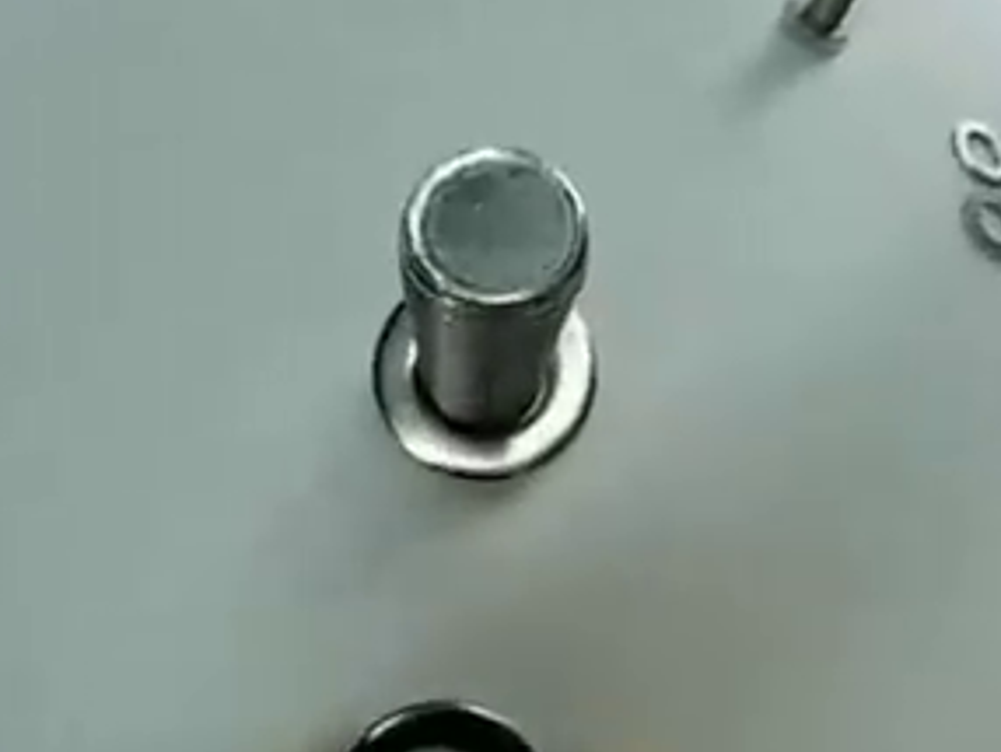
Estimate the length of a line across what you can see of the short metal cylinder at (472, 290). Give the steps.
True size ≈ 1.7 cm
Opposite edges: (404, 290), (575, 290)
Size in pixels = 575 - 404 = 171 px
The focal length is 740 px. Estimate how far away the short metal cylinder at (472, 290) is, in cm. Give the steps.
Depth = focal length · true size / size in pixels = 740 · 1.7 / 171 = 7.4 cm
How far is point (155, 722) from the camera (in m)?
0.126
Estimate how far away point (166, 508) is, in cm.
13.3
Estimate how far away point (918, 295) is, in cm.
13.8
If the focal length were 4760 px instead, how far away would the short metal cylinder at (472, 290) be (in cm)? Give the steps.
Depth = focal length · true size / size in pixels = 4760 · 1.7 / 171 = 47.3 cm
